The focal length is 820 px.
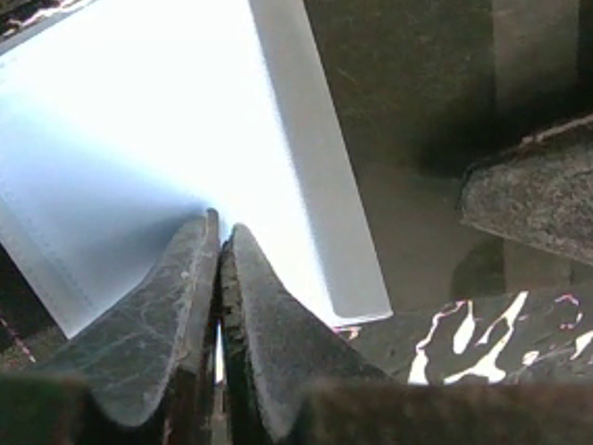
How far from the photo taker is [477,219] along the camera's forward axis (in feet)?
0.46

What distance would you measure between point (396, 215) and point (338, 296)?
2.6 cm

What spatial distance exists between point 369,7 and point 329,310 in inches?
2.88

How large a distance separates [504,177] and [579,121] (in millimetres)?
15

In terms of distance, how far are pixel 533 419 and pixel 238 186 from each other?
110mm

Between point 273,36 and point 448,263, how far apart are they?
6.2 cm

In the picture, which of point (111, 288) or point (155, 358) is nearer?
point (155, 358)

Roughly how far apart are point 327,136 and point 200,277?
0.04 m

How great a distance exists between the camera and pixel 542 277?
16.6cm

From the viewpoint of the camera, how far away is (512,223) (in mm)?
137

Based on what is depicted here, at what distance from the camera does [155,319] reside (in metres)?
0.10

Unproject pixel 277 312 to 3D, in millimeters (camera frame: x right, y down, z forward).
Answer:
(-2, 11, 100)

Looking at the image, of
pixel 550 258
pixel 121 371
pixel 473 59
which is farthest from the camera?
pixel 550 258

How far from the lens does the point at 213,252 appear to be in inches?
5.05

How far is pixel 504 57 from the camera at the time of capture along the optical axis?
0.13 meters

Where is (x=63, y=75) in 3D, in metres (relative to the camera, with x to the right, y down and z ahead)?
(-0.033, -0.021, 0.113)

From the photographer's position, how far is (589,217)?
0.13 metres

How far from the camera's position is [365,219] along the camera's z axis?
156 millimetres

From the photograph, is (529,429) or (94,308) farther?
(94,308)

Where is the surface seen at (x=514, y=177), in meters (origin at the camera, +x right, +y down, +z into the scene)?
(0.033, -0.007, 0.128)

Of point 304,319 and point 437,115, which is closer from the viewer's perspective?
point 304,319

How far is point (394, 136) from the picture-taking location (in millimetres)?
141

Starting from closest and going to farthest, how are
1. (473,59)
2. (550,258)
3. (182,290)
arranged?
(182,290) < (473,59) < (550,258)
